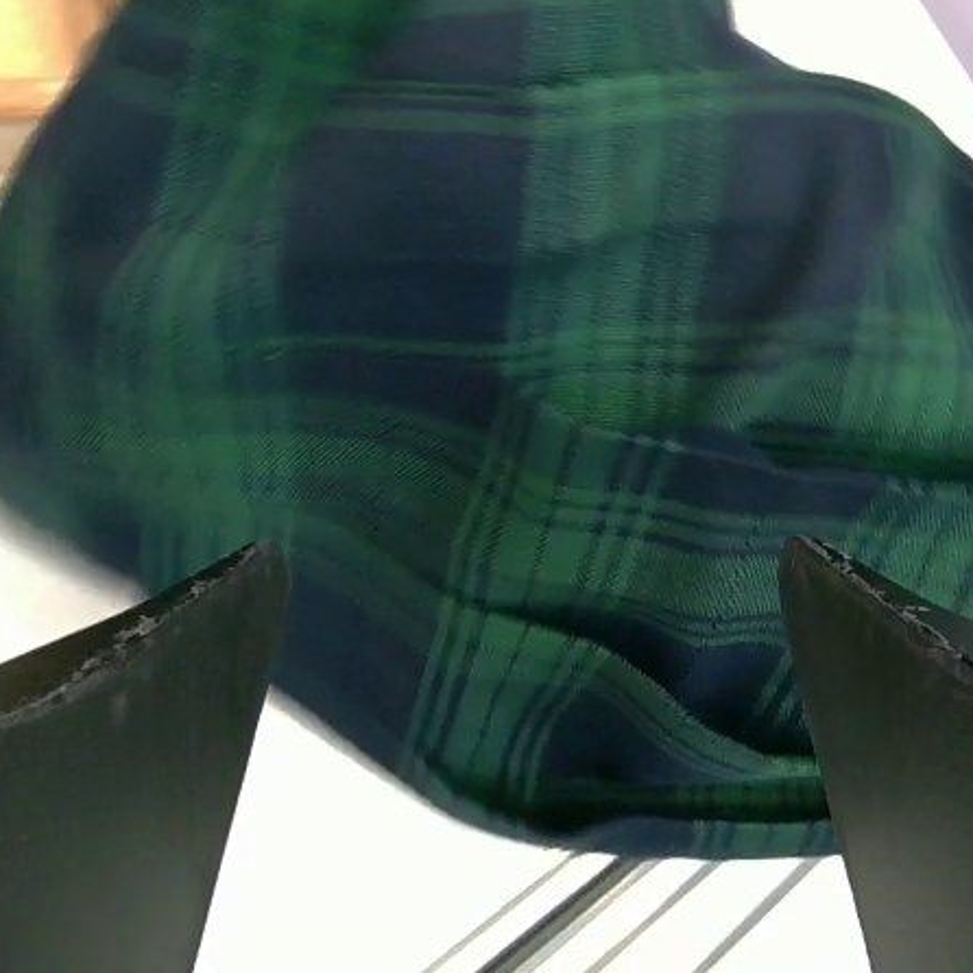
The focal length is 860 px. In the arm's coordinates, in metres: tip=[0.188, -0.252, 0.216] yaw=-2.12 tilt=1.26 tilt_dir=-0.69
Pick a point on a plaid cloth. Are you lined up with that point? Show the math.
Plaid cloth: at (419, 258)
Going straight down, the gripper lands at: (324, 664)
Offset right in the picture: about -0.022 m, after correcting for the viewing angle (in raw pixels, the point is right of the landing spot)
Offset up in the picture: about 0.052 m
Picture right, in the arm's axes = (cos(yaw), sin(yaw)) = (cos(-2.12), sin(-2.12)) = (-0.522, -0.853)
Picture up, in the arm's axes = (-sin(yaw), cos(yaw)) = (0.853, -0.522)
Move = offset right * picture right + offset up * picture up = -0.022 * (-0.522, -0.853) + 0.052 * (0.853, -0.522) = (0.056, -0.008) m
Goal = tip + move = (0.188, -0.252) + (0.056, -0.008) = (0.244, -0.260) m
Length of the move = sqrt(0.056^2 + (-0.008)^2) = 0.057 m
Lined up (within 0.02 m)? 0.057 >= 0.02, so no
